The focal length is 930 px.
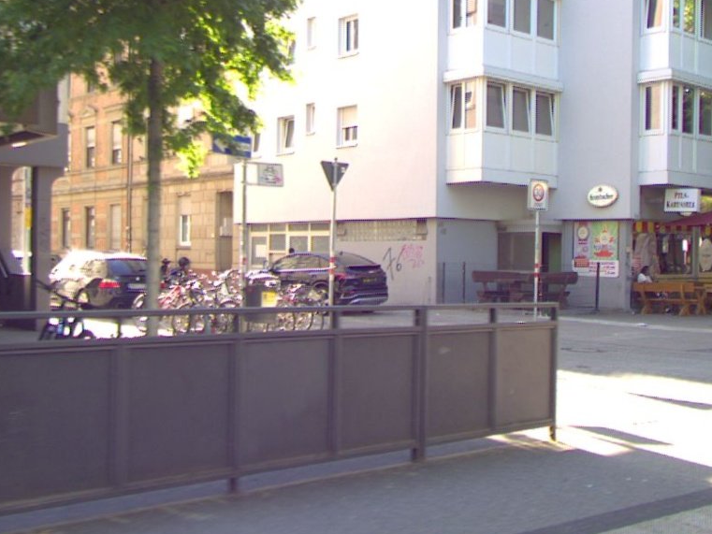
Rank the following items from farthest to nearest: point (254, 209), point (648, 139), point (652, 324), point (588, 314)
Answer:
point (254, 209) → point (648, 139) → point (588, 314) → point (652, 324)

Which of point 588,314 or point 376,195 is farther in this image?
point 376,195

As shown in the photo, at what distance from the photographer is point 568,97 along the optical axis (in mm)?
27205

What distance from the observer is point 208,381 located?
471 centimetres

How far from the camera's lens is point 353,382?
17.8 feet

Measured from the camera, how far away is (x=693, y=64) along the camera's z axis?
26230 mm

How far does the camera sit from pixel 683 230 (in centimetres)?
2908

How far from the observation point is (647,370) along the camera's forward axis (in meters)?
12.5

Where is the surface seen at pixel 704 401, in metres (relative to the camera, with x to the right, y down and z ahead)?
(3.55, 1.33, 9.80)

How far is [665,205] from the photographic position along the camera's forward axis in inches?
1078

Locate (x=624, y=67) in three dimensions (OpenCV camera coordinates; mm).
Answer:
(7299, -5236, 25886)

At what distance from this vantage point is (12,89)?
9324mm

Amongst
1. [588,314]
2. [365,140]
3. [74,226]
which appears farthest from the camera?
[74,226]

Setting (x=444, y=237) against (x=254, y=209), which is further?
(x=254, y=209)

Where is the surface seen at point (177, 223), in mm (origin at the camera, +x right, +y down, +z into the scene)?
(-7030, -1614, 36069)

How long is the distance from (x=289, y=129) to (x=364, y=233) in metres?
5.14

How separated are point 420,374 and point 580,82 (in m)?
22.6

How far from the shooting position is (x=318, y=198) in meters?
29.3

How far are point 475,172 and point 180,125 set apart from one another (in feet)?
53.3

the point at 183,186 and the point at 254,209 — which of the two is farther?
the point at 183,186

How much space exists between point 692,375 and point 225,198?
24.3m

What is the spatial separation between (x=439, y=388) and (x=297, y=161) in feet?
80.9

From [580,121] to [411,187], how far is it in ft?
17.0
